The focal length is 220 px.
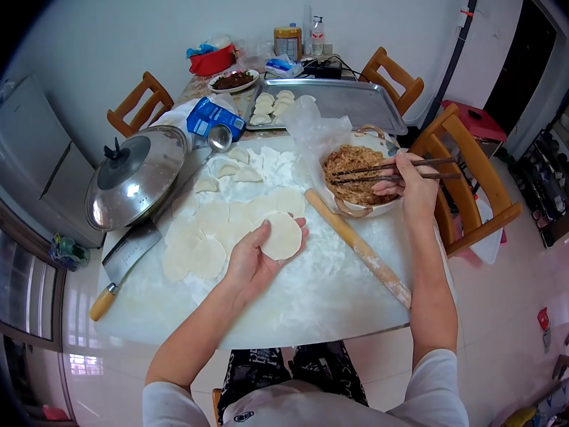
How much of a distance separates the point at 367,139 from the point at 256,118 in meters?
0.327

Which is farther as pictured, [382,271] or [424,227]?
[382,271]

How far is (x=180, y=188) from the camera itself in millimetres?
464

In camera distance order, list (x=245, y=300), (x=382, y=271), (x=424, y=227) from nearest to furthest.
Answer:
1. (x=424, y=227)
2. (x=245, y=300)
3. (x=382, y=271)

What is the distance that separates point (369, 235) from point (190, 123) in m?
0.490

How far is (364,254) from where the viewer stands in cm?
34.1

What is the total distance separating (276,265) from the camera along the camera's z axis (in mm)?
338

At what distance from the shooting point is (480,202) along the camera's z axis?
3.054 feet

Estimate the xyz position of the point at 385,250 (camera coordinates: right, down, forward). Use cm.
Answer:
(18.2, 6.7, 36.3)

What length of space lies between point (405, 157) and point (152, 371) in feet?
1.634

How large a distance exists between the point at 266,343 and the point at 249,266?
0.426ft

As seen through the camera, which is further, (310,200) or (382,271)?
(310,200)

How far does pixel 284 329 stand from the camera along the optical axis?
306mm

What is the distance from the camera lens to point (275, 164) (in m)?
0.484

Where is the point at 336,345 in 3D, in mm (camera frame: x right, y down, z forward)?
(140, 370, 520)

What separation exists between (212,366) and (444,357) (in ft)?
4.320

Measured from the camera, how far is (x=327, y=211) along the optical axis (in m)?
0.382

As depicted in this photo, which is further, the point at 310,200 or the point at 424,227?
the point at 310,200

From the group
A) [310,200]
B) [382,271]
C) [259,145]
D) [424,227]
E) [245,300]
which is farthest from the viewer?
[259,145]

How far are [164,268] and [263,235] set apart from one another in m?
0.219

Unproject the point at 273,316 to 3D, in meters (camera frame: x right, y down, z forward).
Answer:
(-0.020, 0.162, 0.320)

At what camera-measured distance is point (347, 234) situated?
366 millimetres

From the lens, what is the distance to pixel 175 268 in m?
0.367
